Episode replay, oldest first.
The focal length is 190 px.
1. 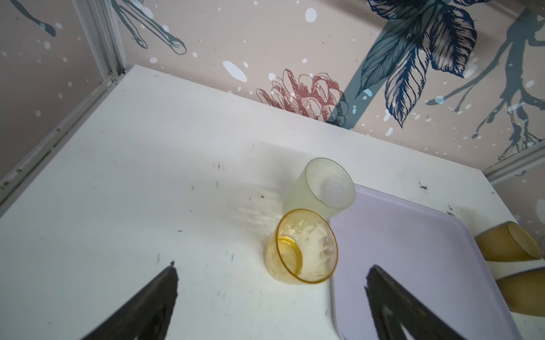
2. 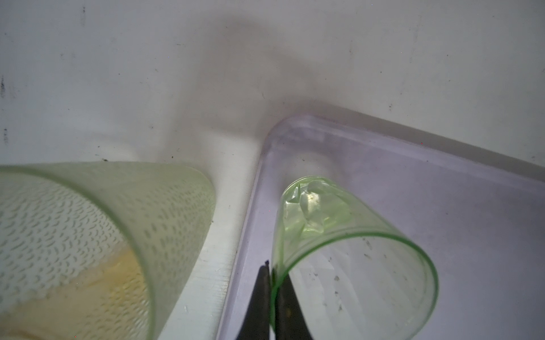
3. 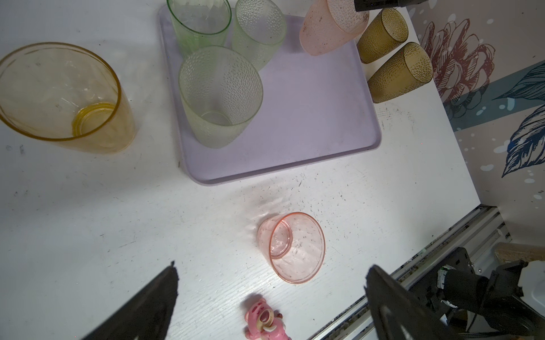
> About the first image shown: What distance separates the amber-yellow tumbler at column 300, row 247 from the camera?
312 millimeters
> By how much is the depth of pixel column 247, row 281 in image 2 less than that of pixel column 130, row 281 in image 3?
51 millimeters
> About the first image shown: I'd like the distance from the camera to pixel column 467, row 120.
552 millimeters
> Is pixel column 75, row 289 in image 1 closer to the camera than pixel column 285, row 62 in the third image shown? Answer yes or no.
yes
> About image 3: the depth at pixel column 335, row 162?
361 millimeters
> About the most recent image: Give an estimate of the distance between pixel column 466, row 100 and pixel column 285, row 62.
540 millimeters
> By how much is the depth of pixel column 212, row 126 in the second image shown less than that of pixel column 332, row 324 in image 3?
149 millimeters
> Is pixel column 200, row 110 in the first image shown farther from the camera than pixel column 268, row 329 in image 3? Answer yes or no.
yes
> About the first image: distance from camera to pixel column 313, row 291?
294 millimeters
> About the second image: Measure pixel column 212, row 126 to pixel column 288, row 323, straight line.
138 millimeters
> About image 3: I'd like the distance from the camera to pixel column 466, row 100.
527 millimeters
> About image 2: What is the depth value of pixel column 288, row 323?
62 millimeters
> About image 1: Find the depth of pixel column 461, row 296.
366 millimeters
